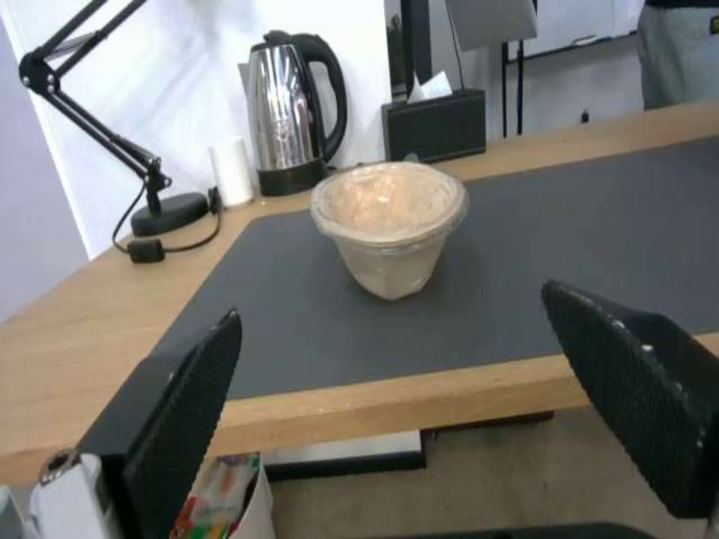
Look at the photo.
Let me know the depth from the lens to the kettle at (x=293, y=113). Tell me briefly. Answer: The depth of the kettle at (x=293, y=113) is 701mm.
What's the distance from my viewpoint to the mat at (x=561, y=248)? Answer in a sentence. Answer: Seen from the camera, the mat at (x=561, y=248) lies at a depth of 367mm.
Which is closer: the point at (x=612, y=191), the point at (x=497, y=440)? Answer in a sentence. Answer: Of the point at (x=612, y=191) and the point at (x=497, y=440), the lower depth value goes to the point at (x=612, y=191).
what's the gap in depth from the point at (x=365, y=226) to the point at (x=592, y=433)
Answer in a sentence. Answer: Behind the point at (x=365, y=226), at a greater camera distance, sits the point at (x=592, y=433), by 824mm.
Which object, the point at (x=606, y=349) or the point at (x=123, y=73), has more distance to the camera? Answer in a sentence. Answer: Between the point at (x=606, y=349) and the point at (x=123, y=73), the more distant from the lens is the point at (x=123, y=73).
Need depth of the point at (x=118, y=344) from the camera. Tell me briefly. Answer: The depth of the point at (x=118, y=344) is 353mm.
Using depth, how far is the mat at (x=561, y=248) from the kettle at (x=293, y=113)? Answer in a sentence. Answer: The mat at (x=561, y=248) and the kettle at (x=293, y=113) sit about 519mm from each other.
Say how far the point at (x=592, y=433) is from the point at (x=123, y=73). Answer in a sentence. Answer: Measured point to point, the point at (x=592, y=433) and the point at (x=123, y=73) are 1582mm apart.
